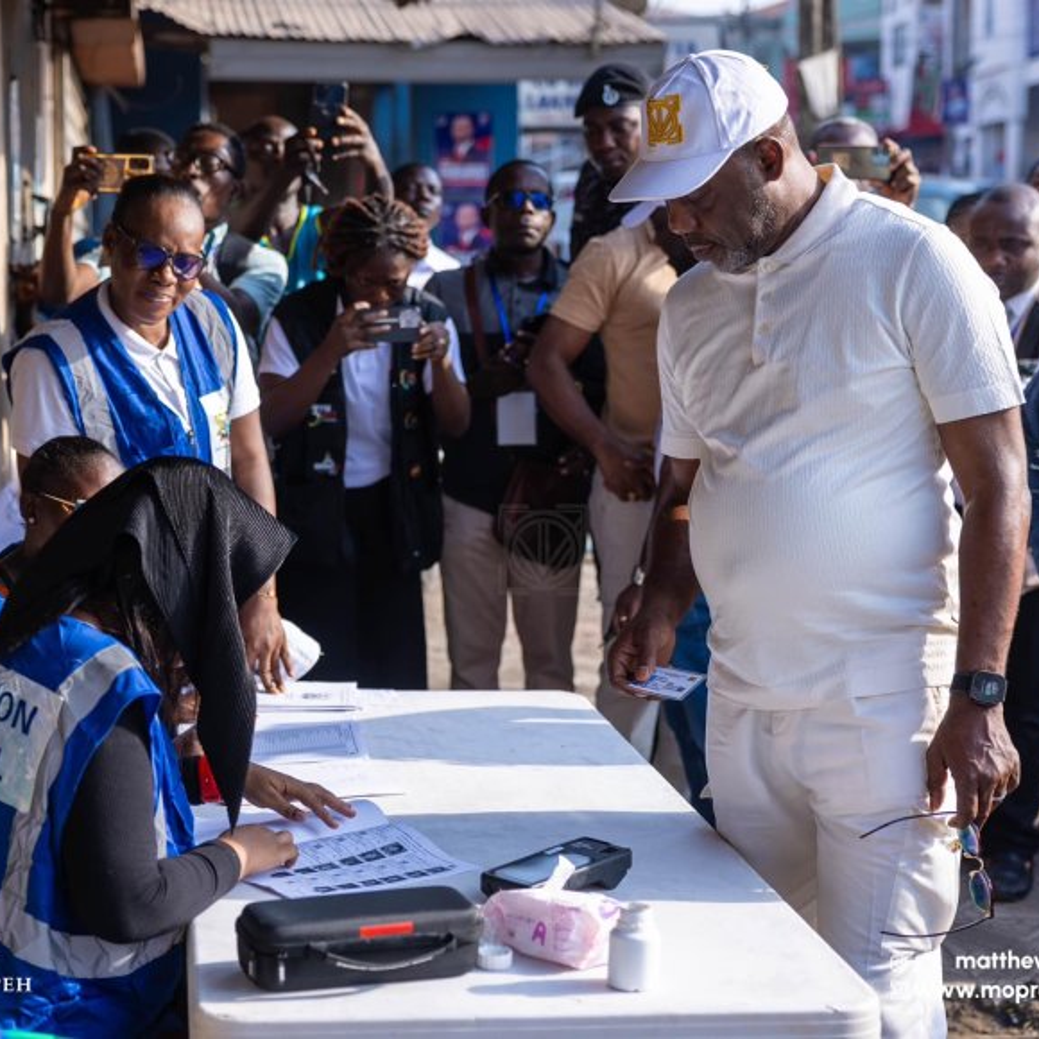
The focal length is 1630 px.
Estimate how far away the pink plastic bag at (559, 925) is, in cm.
201.2
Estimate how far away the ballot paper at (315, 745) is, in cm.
298.0
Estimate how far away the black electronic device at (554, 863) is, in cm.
227.0
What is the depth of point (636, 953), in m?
1.930
